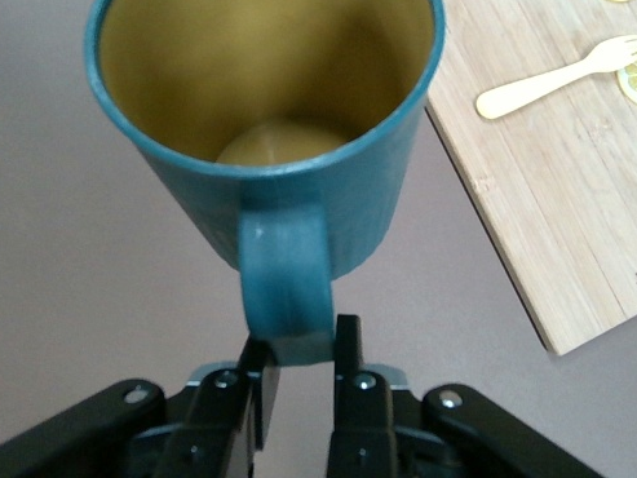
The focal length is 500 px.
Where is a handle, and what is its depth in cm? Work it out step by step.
Position in the image: (284, 242)
Endpoints: (242, 289), (330, 282)
Apparent size = √((330 − 242)² + (289 − 282)²) = 88 px
True size ≈ 1.6 cm
Distance from the camera = focal length × true size / apparent size = 500 × 1.6 / 88 = 9.1 cm
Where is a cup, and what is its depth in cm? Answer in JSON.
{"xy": [264, 41], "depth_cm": 14.5}
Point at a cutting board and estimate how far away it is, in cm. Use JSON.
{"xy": [611, 200], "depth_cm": 40.4}
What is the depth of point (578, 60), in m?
0.421
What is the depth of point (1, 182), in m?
0.388
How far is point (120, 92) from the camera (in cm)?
11.3
